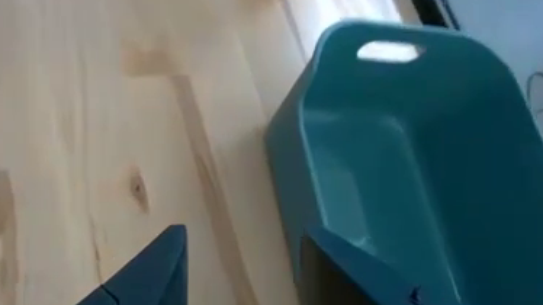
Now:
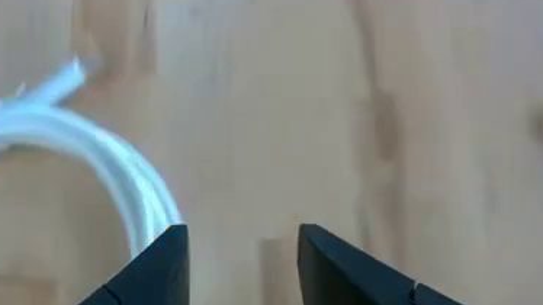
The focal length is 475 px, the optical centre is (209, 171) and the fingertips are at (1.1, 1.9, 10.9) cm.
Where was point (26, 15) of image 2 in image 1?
out of view
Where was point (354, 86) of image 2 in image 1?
out of view
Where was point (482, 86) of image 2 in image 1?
[87, 156]
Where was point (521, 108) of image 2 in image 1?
[120, 173]
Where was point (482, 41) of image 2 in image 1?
[87, 116]
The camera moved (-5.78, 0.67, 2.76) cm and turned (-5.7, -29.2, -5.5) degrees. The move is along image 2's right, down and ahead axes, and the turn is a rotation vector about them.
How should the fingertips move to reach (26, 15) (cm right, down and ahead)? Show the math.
In image 1: out of view, so can't triangulate
Depth by eye ≈ 24.0 cm
Right of the camera = (x - centre x) · depth / focal length = (26 - 209) · 24.0 / 475 = -9.2 cm
Down from the camera = (y - centre y) · depth / focal length = (15 - 171) · 24.0 / 475 = -7.9 cm
From the fingertips = (right, down, depth) - fingertips = (-9.2, -7.9, 24.0) - (1.1, 1.9, 10.9) = (-10.3, -9.8, 13.1) cm
Between the fingers? no
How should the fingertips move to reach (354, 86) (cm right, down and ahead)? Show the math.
In image 1: out of view, so can't triangulate
Depth by eye ≈ 21.7 cm
Right of the camera = (x - centre x) · depth / focal length = (354 - 209) · 21.7 / 475 = 6.6 cm
Down from the camera = (y - centre y) · depth / focal length = (86 - 171) · 21.7 / 475 = -3.9 cm
From the fingertips = (right, down, depth) - fingertips = (6.6, -3.9, 21.7) - (1.1, 1.9, 10.9) = (5.5, -5.8, 10.8) cm
Between the fingers? no
